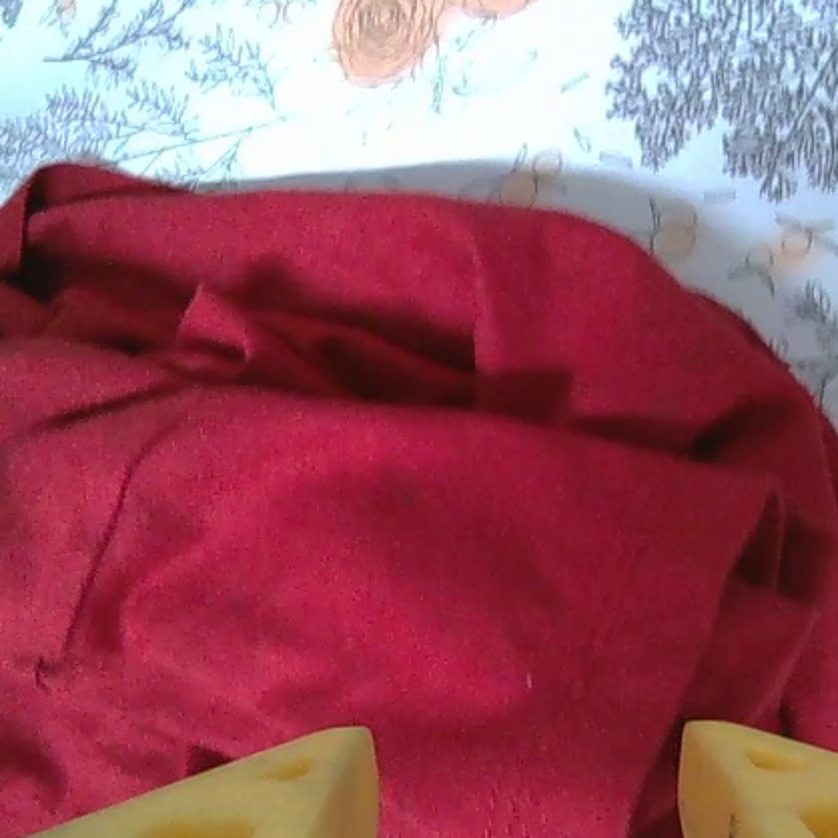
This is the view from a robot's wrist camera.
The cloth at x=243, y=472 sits 11.3 cm from the gripper's fingertips.
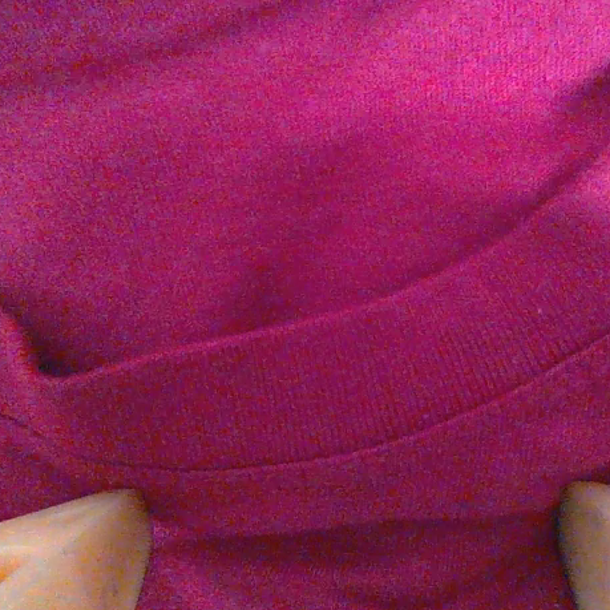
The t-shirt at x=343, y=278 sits 4.2 cm from the gripper's fingertips.
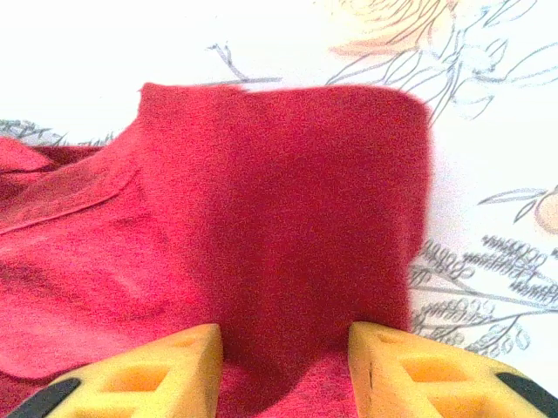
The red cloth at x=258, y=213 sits 3.5 cm from the gripper's fingertips.
